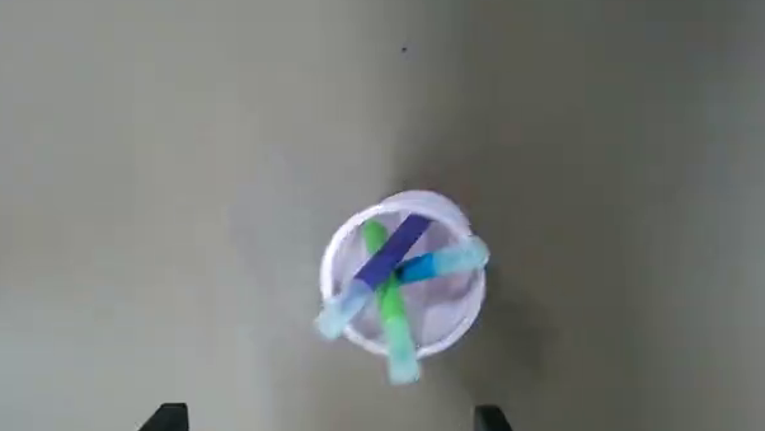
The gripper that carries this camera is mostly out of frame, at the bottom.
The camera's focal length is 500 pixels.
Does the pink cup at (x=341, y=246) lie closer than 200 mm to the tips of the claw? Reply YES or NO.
YES

